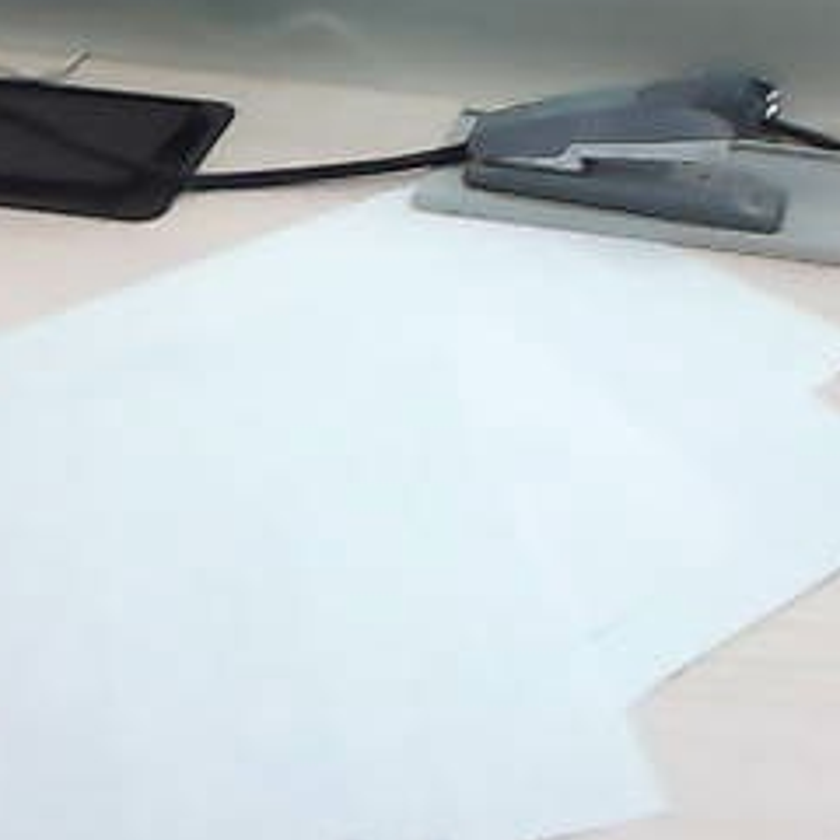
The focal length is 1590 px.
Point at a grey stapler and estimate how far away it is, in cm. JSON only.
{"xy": [642, 152], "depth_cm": 65.9}
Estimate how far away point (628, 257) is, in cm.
63.7
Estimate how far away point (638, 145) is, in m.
0.658
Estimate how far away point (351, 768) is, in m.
0.409
